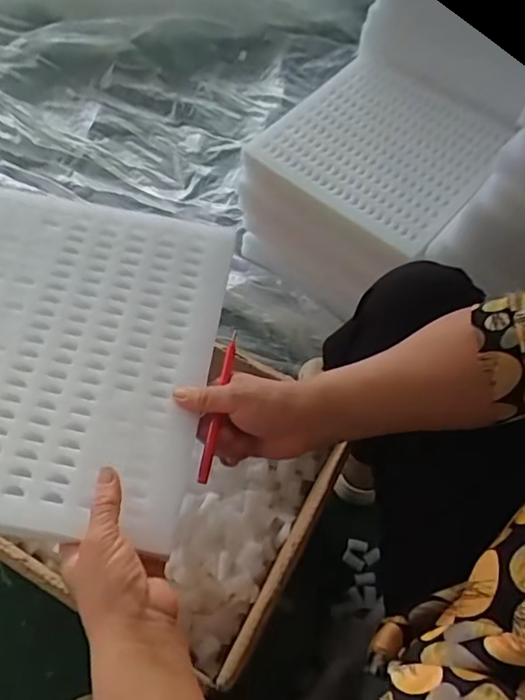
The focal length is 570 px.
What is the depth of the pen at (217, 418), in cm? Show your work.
Opposite edges: (234, 334), (201, 483)
Real span across the line of sight ≈ 13.3 cm
Apparent span = √((234 − 201)² + (483 − 334)²) = 153 px
Depth = focal length × real span / apparent span = 570 × 13.3 / 153 = 49.5 cm
